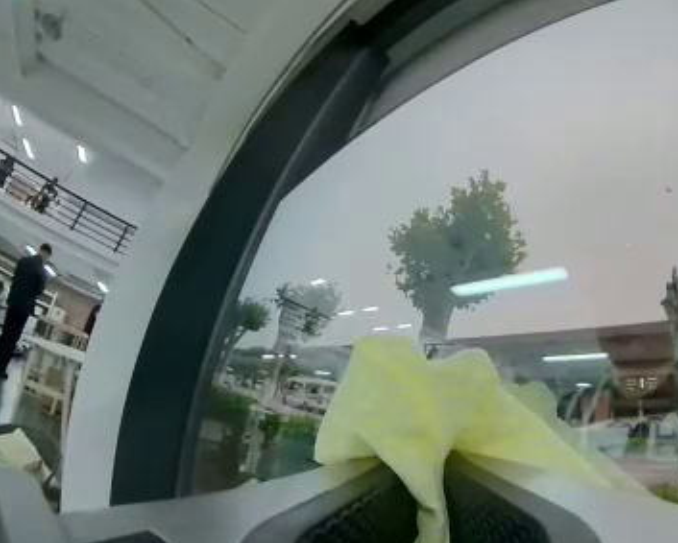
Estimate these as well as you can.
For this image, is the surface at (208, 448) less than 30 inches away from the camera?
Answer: Yes.
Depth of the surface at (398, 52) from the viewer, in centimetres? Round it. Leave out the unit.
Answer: 105
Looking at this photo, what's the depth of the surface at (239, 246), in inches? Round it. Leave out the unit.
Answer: 26
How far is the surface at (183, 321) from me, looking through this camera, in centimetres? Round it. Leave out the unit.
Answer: 57
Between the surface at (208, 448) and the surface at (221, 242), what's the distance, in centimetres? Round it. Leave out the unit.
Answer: 41
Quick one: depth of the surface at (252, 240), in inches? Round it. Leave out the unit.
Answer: 27
